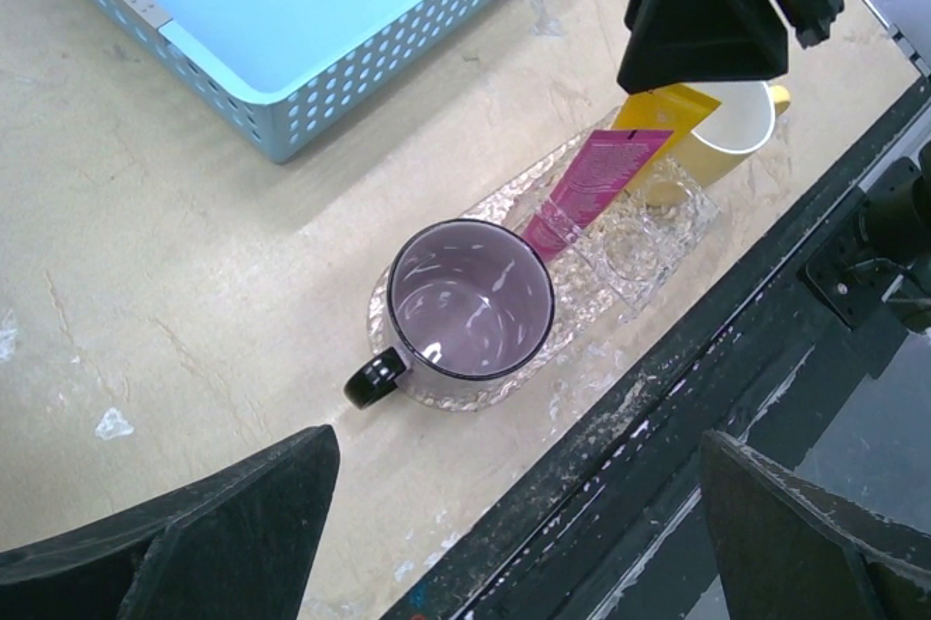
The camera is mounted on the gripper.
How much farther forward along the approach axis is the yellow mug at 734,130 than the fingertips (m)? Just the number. 0.304
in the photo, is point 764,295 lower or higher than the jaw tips higher
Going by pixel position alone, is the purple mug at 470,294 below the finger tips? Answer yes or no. no
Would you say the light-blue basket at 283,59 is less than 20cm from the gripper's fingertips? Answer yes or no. no
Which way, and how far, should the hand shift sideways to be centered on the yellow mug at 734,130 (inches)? 5.4 right
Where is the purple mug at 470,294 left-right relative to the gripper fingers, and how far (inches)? 1.7 left
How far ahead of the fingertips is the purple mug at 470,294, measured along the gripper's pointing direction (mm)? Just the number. 204
